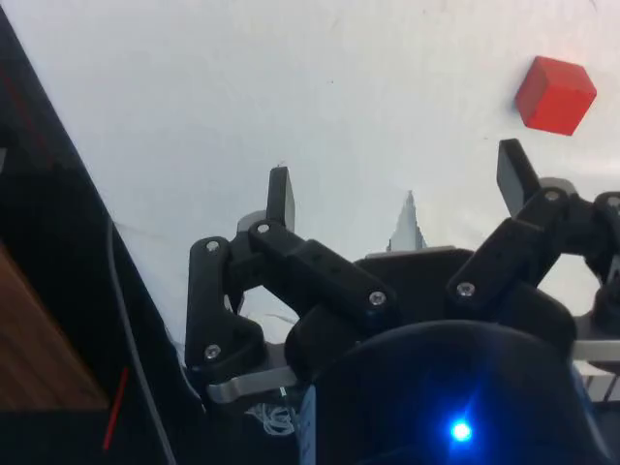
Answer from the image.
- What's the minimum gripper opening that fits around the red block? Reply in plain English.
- The width of the red block is 0.063 meters.
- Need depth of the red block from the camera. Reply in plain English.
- The distance from the camera to the red block comes out to 0.536 meters.
